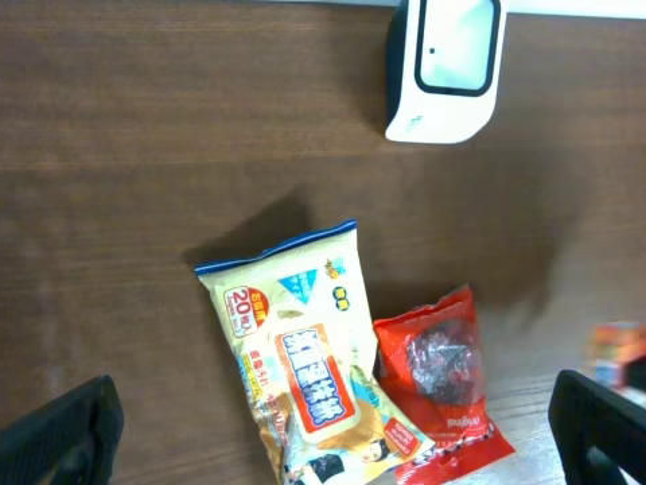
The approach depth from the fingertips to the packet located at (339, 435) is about 16.8 cm.
